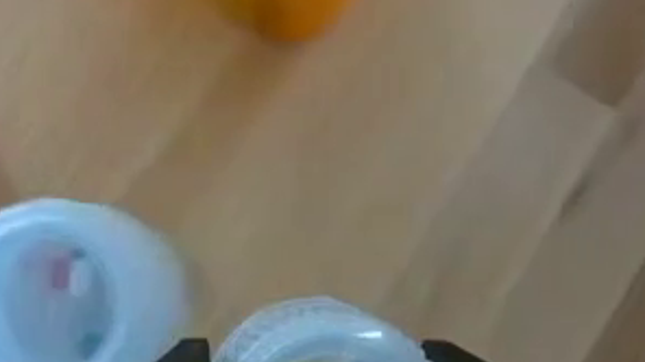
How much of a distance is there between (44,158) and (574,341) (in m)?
0.252

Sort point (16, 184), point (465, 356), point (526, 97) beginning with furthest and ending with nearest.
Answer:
point (526, 97)
point (16, 184)
point (465, 356)

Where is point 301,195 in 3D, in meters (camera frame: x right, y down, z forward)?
(-0.005, 0.004, 0.166)

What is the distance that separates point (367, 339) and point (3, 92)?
115 millimetres

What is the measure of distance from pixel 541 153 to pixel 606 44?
5.8cm

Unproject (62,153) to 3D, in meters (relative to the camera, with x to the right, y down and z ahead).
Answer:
(-0.061, -0.006, 0.162)

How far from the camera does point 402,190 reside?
0.171 m

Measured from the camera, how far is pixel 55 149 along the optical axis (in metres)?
0.162

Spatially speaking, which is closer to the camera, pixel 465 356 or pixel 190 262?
pixel 465 356

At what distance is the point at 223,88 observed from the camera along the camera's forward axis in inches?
6.59

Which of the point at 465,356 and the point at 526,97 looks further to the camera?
the point at 526,97

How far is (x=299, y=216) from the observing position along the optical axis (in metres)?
0.166

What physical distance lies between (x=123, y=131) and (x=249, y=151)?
3.0 cm

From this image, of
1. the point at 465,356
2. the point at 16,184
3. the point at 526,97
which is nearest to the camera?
the point at 465,356

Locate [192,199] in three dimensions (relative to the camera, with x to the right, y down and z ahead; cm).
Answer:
(-3.0, 0.4, 16.4)

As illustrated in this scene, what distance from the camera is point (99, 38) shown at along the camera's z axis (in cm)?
16.6

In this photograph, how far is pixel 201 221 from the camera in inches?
6.44

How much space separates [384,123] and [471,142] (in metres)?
0.022

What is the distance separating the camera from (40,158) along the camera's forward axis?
6.35 inches

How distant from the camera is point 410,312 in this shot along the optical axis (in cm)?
31.7

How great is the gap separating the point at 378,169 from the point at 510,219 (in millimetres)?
171

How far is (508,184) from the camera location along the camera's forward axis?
32.6cm
